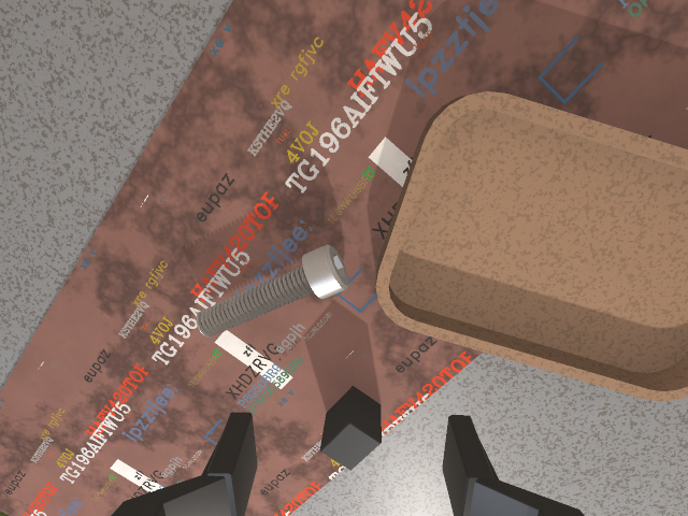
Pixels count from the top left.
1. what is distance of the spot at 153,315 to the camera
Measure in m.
approx. 0.290 meters
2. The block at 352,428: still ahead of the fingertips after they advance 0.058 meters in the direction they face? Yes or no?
yes
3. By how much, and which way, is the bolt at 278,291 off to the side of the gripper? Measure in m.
0.046 meters left
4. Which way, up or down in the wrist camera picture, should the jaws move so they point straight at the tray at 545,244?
up
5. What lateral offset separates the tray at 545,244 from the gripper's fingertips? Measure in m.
0.121 meters right
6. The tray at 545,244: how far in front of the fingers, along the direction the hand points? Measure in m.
approx. 0.131 meters
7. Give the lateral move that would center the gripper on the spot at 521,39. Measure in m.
0.091 meters right
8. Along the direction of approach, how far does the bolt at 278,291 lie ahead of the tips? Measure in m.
approx. 0.121 meters
